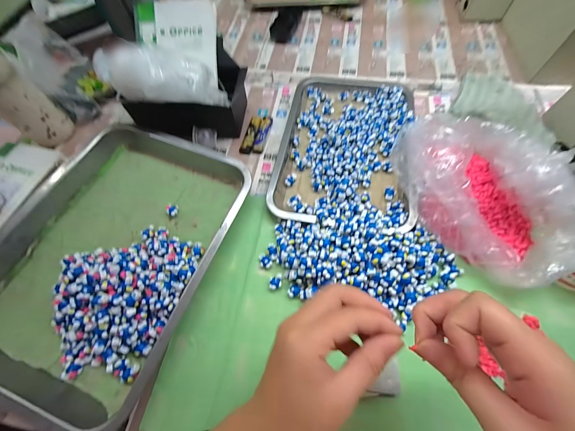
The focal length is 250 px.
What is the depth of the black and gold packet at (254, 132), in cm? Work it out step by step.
Edges: (264, 116), (249, 153)
Real span ≈ 7.2 cm
Span in the image = √((264 - 249)² + (153 - 116)²) = 40 px
Depth = focal length × real span / span in the image = 250 × 7.2 / 40 = 45.0 cm
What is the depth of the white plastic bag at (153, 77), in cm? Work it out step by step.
Edges: (93, 69), (216, 76)
Real span ≈ 18.7 cm
Span in the image = √((216 - 93)² + (76 - 69)²) = 123 px
Depth = focal length × real span / span in the image = 250 × 18.7 / 123 = 38.0 cm
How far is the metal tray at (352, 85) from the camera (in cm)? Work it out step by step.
Edges: (313, 76), (313, 223)
Real span ≈ 24.5 cm
Span in the image = 223 - 76 = 147 px
Depth = focal length × real span / span in the image = 250 × 24.5 / 147 = 41.7 cm
